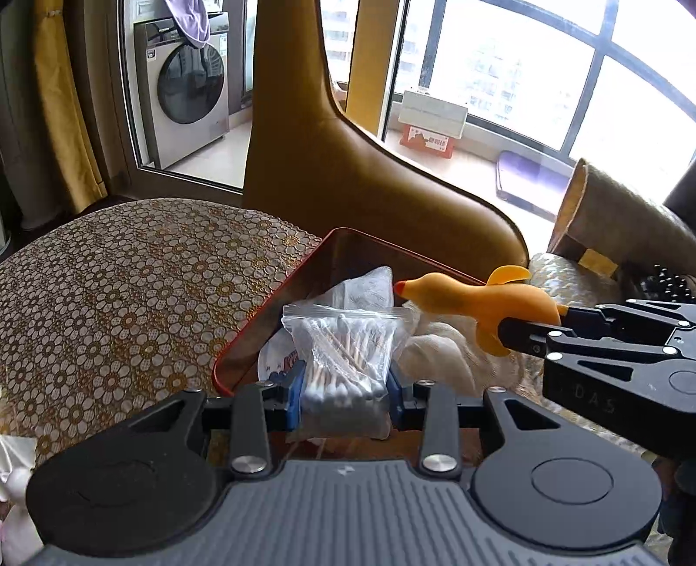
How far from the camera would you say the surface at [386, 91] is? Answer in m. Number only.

0.662

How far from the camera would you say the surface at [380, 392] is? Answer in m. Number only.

0.125

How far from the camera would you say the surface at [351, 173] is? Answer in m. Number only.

0.547

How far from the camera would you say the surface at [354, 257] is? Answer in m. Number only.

0.288

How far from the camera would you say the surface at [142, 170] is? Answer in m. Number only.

1.133

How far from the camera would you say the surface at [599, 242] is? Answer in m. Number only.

0.440

